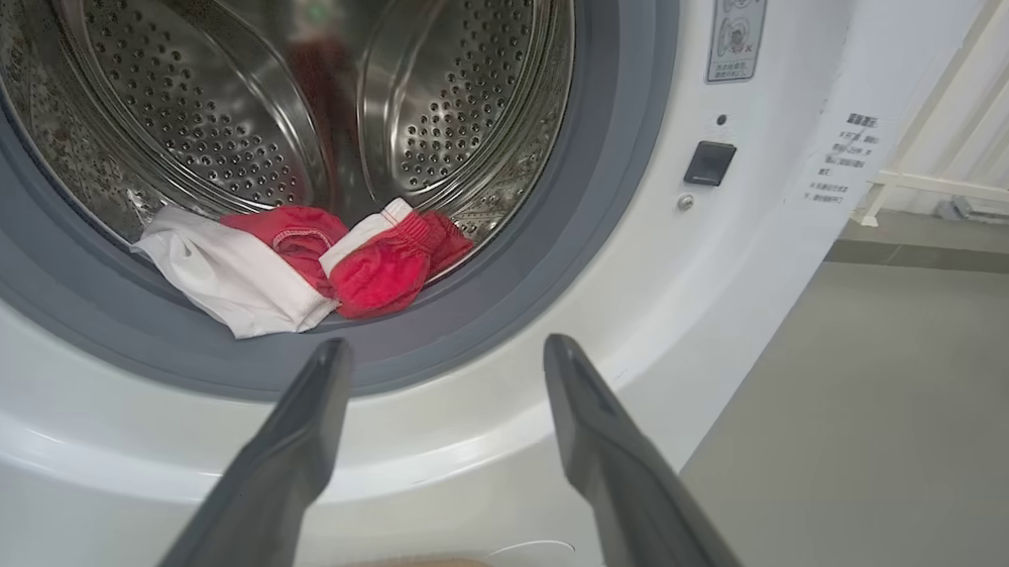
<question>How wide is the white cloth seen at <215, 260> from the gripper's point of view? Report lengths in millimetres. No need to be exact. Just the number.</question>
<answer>58</answer>
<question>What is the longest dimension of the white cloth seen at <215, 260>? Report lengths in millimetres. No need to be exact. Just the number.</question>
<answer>126</answer>
